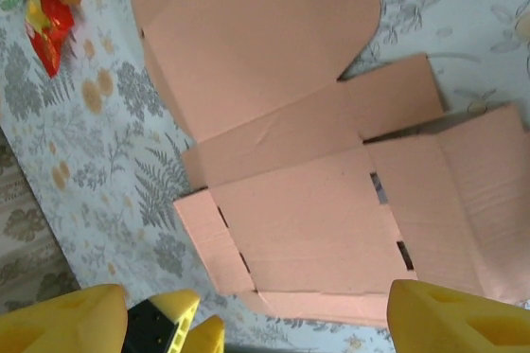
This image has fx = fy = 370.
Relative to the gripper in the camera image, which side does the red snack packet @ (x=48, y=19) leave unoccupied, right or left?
Right
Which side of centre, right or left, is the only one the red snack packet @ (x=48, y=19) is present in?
Left
